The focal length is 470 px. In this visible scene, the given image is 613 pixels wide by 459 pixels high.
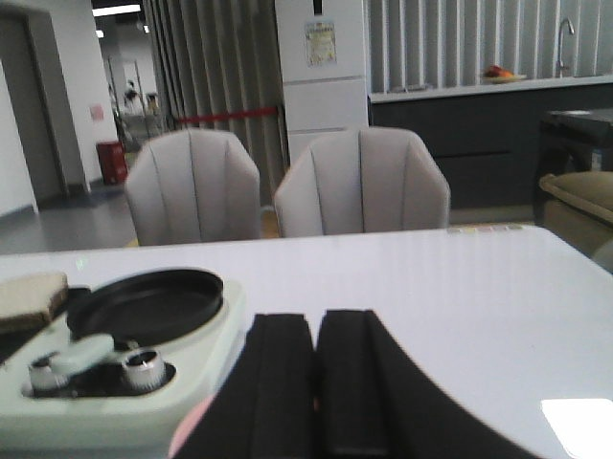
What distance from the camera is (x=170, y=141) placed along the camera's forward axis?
1.80 meters

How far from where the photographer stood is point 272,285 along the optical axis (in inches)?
28.50

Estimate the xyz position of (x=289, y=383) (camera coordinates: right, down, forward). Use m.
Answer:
(-0.003, 0.030, 0.085)

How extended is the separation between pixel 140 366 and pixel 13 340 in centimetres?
19.3

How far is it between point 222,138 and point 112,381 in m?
1.49

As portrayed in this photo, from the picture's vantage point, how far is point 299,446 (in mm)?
71

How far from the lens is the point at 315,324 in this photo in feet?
1.94

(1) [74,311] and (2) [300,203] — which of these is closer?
(1) [74,311]

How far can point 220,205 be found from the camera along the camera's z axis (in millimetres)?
1812

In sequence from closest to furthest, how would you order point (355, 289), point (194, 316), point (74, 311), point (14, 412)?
point (14, 412), point (194, 316), point (74, 311), point (355, 289)

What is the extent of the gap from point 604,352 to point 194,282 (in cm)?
45.3

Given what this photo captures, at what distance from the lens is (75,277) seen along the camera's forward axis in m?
0.83

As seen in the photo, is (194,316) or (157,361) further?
(194,316)

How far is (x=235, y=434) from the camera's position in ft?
0.24

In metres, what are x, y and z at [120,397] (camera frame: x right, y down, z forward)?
(-0.147, 0.143, 0.380)

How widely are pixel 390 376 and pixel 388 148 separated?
1289 mm

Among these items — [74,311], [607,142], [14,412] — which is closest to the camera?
[14,412]

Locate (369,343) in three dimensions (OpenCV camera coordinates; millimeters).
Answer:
(14, 26, 98)

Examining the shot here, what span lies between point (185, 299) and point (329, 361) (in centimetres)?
48.8

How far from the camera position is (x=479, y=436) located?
67 mm

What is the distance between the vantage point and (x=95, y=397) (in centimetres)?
38.4

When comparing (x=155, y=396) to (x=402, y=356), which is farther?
(x=155, y=396)

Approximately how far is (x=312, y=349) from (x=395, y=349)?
0.02m
